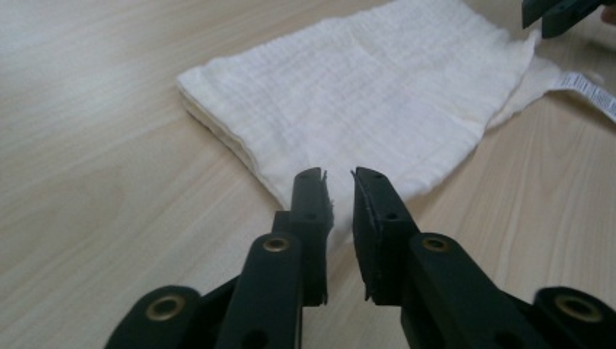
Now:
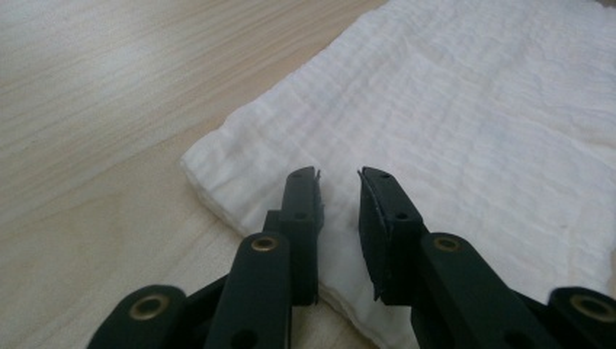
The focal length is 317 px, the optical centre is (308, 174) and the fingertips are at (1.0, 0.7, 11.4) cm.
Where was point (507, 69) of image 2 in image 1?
[425, 70]
